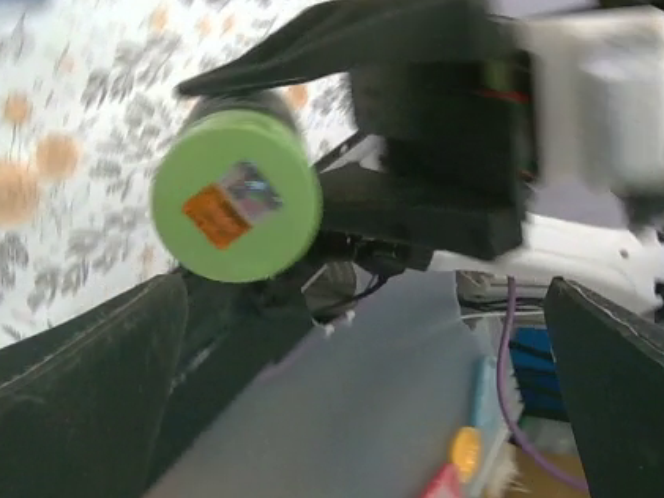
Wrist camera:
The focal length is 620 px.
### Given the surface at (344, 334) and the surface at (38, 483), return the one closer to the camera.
The surface at (38, 483).

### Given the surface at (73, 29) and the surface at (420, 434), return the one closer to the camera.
The surface at (73, 29).

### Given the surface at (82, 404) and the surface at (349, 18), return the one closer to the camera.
The surface at (82, 404).

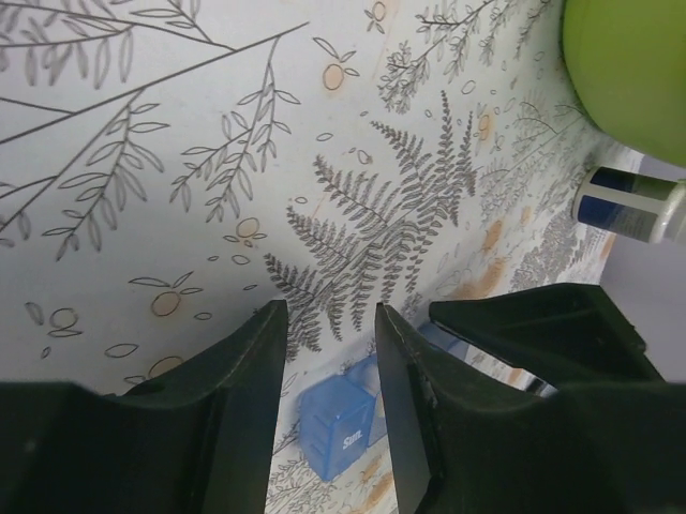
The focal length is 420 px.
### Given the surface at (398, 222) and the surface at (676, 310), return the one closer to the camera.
The surface at (398, 222).

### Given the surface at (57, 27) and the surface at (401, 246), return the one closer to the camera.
The surface at (57, 27).

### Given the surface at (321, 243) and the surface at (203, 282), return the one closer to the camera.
The surface at (203, 282).

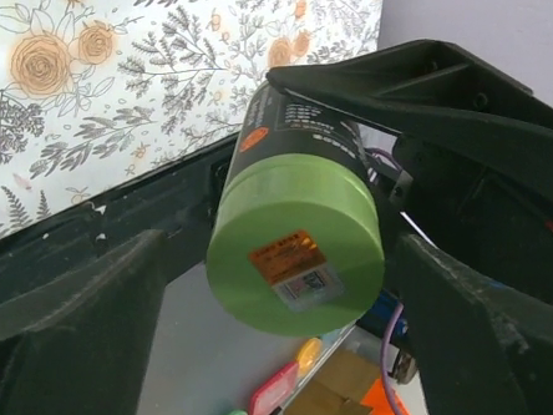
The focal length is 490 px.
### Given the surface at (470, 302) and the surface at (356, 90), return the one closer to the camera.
The surface at (470, 302).

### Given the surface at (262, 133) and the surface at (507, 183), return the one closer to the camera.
The surface at (262, 133).

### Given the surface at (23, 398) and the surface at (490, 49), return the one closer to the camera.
The surface at (23, 398).

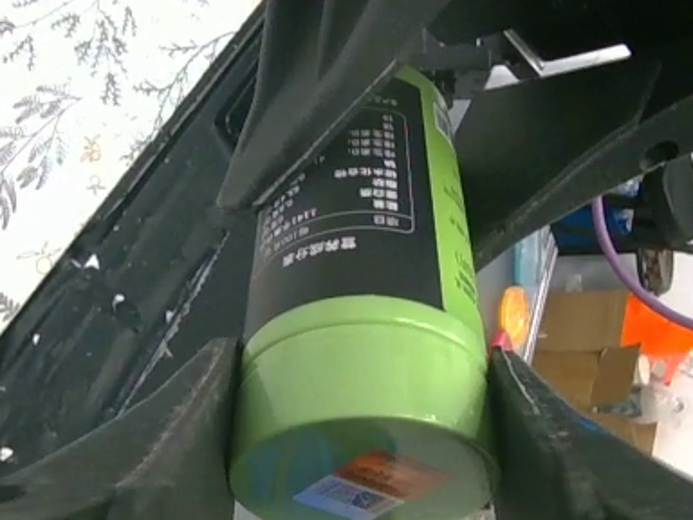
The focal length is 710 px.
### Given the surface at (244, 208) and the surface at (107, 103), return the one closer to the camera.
The surface at (244, 208).

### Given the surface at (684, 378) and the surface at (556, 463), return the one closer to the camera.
The surface at (556, 463).

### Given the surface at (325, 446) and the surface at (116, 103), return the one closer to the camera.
The surface at (325, 446).

